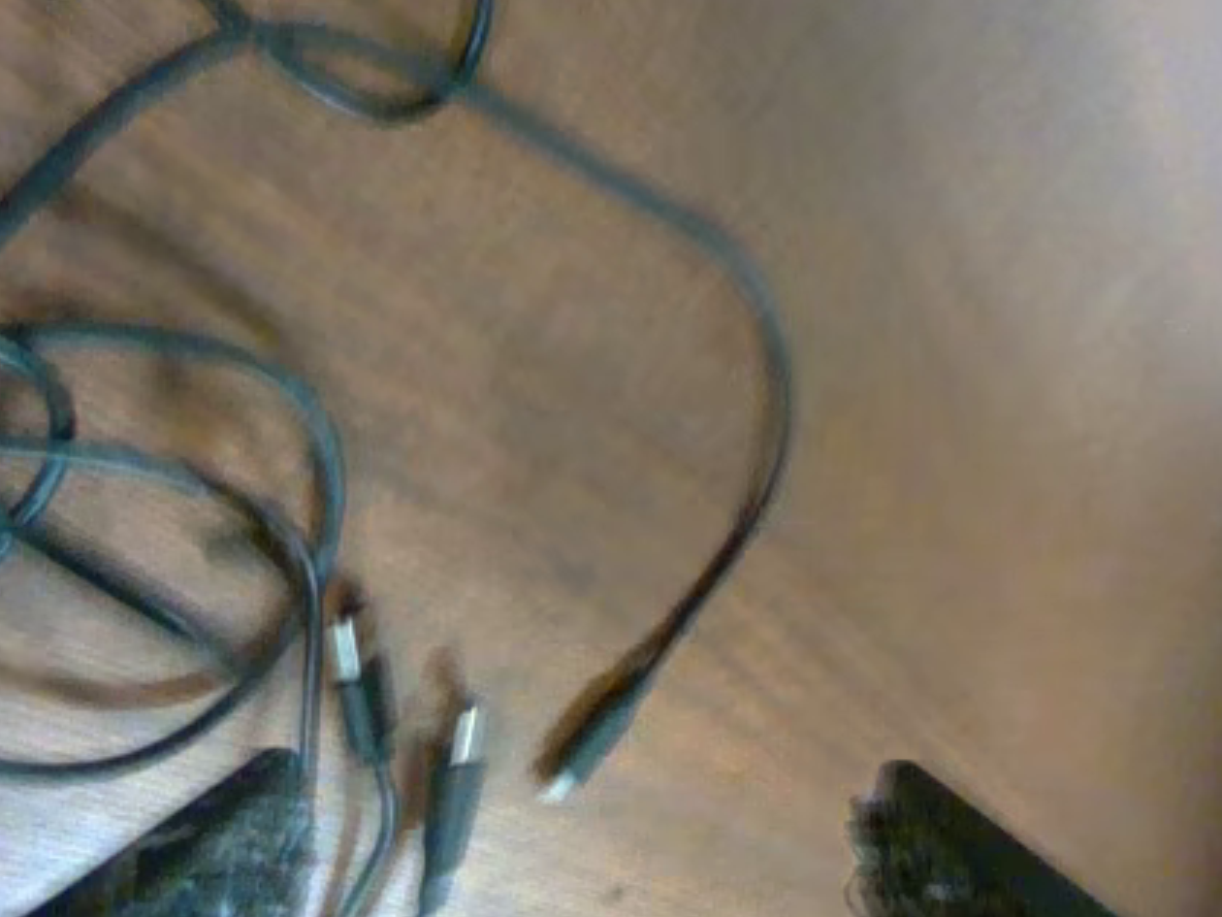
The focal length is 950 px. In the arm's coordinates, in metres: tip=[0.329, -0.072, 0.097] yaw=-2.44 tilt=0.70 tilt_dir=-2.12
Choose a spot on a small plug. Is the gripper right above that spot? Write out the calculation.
Small plug: pixel (600, 729)
Spot straight below the gripper: (234, 531)
Offset right in the picture ≈ 0.092 m
Offset up in the picture ≈ -0.074 m
Picture right, in the arm's axes = (cos(yaw), sin(yaw)) = (cos(-2.44), sin(-2.44)) = (-0.764, -0.645)
Picture up, in the arm's axes = (-sin(yaw), cos(yaw)) = (0.645, -0.764)
Move = offset right × picture right + offset up × picture up = 0.092 × (-0.764, -0.645) + (-0.074) × (0.645, -0.764) = (-0.118, -0.003) m
Goal = tip + move = (0.329, -0.072) + (-0.118, -0.003) = (0.211, -0.075) m
Length of the move = √((-0.118)² + (-0.003)²) = 0.118 m
Lined up (within 0.02 m)? 0.118 ≥ 0.02, so no
